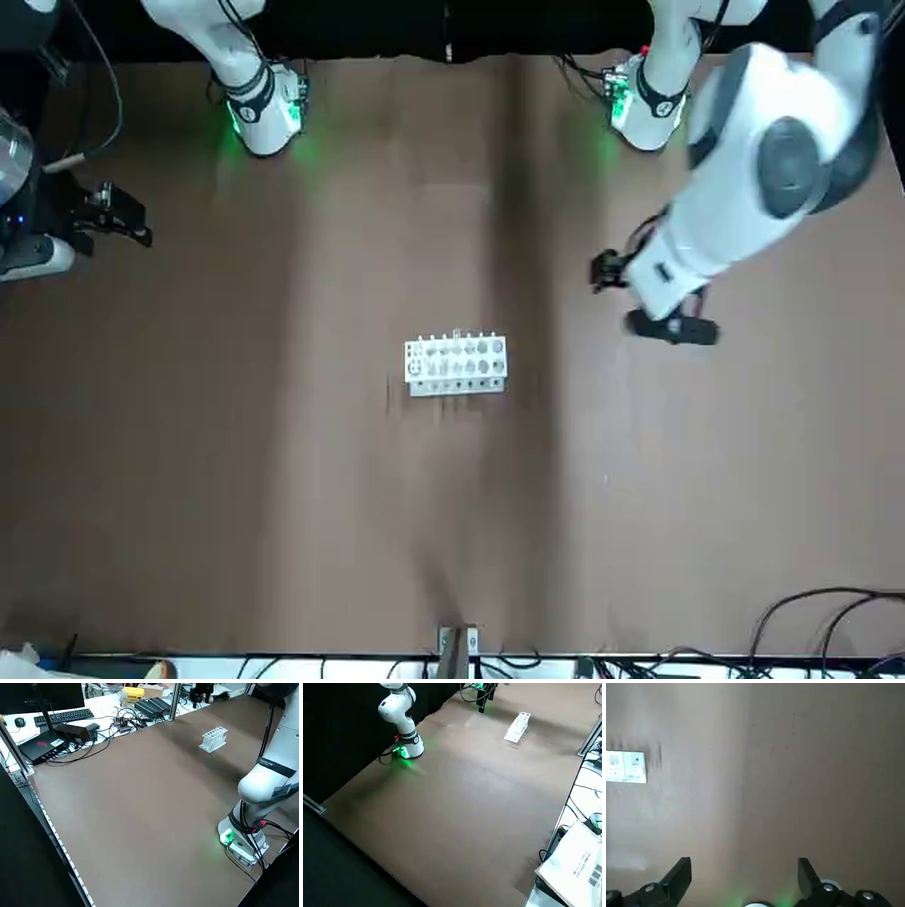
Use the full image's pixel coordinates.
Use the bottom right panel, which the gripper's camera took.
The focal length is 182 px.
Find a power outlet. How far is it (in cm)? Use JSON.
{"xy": [626, 767], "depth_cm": 58.0}
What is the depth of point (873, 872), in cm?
61.9
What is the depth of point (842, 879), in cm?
63.2
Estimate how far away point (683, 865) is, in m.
0.126
